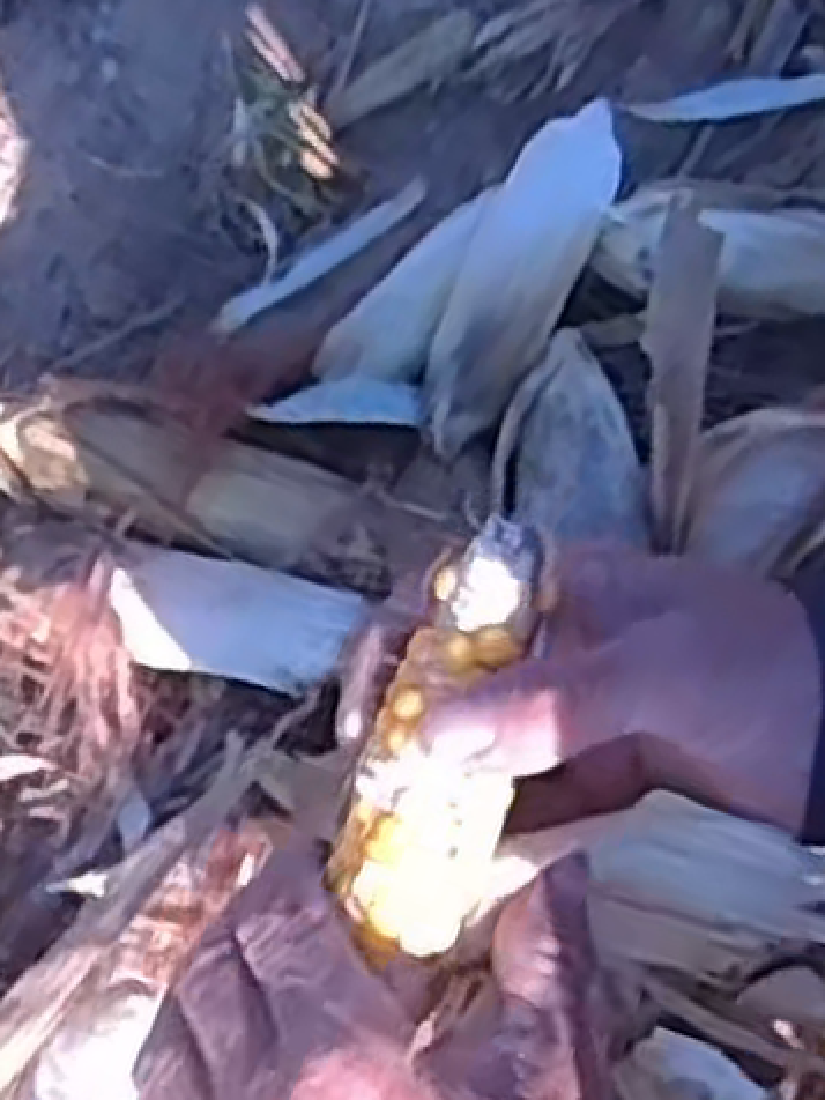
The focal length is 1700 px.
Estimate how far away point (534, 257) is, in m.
0.897
